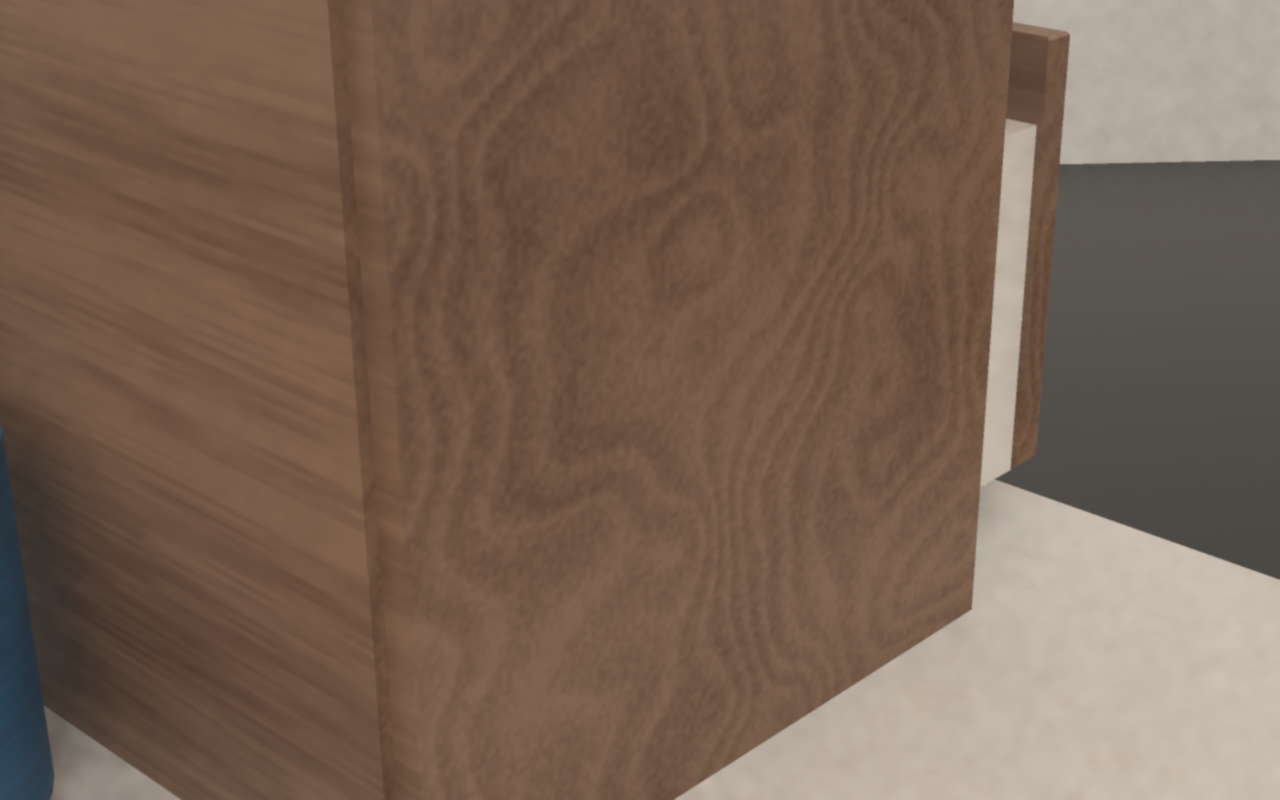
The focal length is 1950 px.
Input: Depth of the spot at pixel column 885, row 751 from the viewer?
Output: 53 cm
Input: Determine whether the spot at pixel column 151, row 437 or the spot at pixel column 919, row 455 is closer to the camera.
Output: The spot at pixel column 151, row 437
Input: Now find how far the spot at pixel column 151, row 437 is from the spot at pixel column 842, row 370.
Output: 18 cm
